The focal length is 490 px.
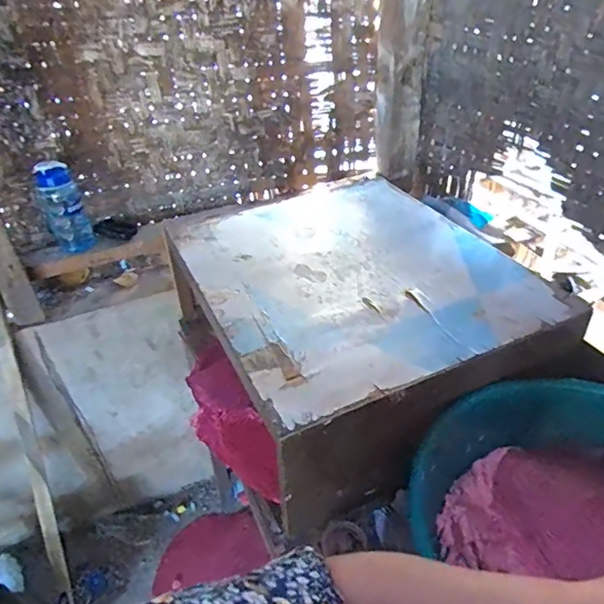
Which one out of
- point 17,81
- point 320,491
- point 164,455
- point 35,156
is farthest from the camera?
point 164,455

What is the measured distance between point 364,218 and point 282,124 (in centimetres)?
43.2

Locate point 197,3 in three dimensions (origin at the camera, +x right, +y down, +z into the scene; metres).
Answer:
(-0.230, -0.659, 1.073)

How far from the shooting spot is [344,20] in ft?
3.926

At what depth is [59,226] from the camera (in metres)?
1.066

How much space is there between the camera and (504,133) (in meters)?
1.088

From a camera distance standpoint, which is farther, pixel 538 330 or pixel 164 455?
pixel 164 455

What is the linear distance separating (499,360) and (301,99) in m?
0.884

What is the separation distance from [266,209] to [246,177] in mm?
269

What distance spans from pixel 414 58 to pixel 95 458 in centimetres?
136.1

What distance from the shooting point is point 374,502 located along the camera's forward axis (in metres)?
0.755

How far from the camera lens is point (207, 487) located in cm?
158.6

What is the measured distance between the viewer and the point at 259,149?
50.56 inches

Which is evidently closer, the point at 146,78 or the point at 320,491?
the point at 320,491

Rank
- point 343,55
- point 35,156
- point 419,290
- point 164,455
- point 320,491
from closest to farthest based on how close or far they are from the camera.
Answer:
point 320,491
point 419,290
point 35,156
point 343,55
point 164,455

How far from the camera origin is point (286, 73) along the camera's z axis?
1217 millimetres

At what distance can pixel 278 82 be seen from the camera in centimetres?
122.5

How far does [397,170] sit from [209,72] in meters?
0.567

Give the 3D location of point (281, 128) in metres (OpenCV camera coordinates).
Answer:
(-0.054, -0.459, 1.283)

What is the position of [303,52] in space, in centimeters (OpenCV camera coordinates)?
(0.5, -62.0, 120.5)

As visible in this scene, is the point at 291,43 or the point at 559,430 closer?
the point at 559,430

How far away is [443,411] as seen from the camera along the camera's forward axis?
718 mm

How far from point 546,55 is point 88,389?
4.234 ft
